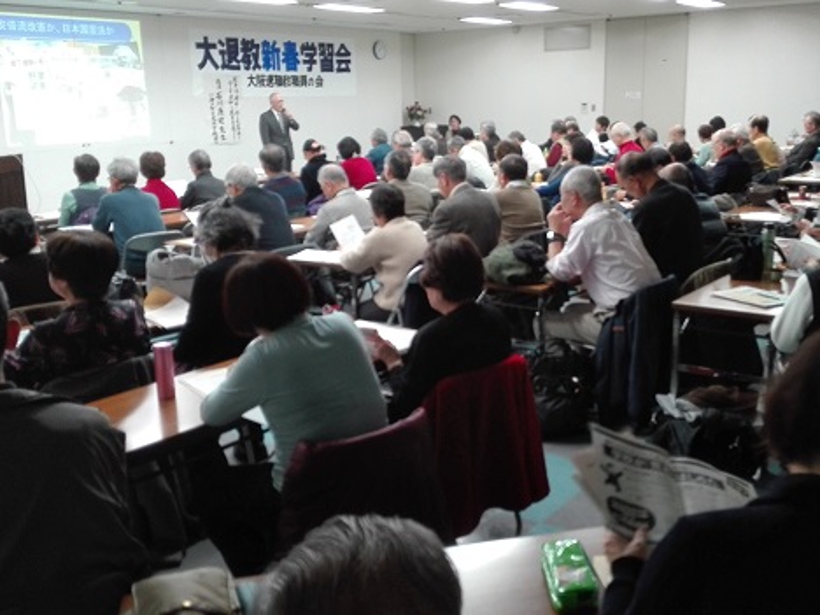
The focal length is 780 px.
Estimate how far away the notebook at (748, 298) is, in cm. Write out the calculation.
Opposite edges: (715, 291), (782, 305)
Physical span ~ 30.3 cm
Span in pixels = sqrt((782 - 715)**2 + (305 - 291)**2) = 68 px
Distance = focal length * physical span / span in pixels = 780 * 30.3 / 68 = 347.6 cm
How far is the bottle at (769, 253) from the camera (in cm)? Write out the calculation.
Opposite edges: (767, 225), (769, 281)
Physical span ~ 27.1 cm
Span in pixels = sqrt((769 - 767)**2 + (281 - 225)**2) = 56 px
Distance = focal length * physical span / span in pixels = 780 * 27.1 / 56 = 377.5 cm
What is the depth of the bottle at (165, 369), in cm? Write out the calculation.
Opposite edges: (162, 342), (167, 401)
Physical span ~ 18.8 cm
Span in pixels = sqrt((167 - 162)**2 + (401 - 342)**2) = 59 px
Distance = focal length * physical span / span in pixels = 780 * 18.8 / 59 = 248.5 cm
